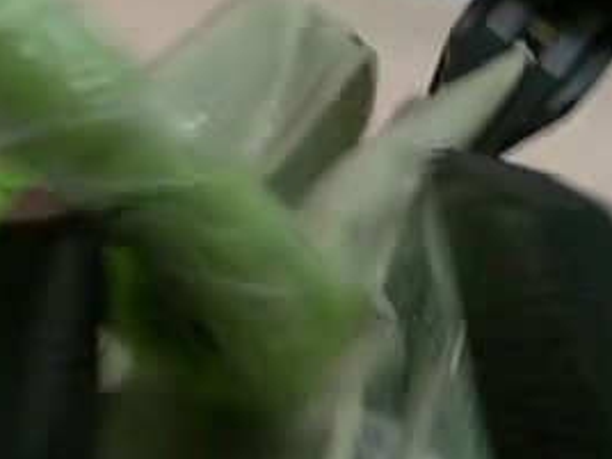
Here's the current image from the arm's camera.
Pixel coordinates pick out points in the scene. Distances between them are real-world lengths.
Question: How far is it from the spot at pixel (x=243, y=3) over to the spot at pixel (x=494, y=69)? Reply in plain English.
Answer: approx 5.6 centimetres

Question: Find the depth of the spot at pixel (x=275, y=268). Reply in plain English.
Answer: 9.7 centimetres, roughly.

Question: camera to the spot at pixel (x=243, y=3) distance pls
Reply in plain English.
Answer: It's 18.8 centimetres away.

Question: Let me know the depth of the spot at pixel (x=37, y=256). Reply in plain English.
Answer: 7.7 centimetres.

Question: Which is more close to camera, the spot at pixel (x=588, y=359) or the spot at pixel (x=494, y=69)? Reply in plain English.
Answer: Going with the spot at pixel (x=588, y=359).

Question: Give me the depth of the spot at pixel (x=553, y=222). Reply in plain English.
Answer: It's roughly 8.5 centimetres from the lens.

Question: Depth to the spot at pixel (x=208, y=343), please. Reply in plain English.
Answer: Estimated at 9.8 centimetres.

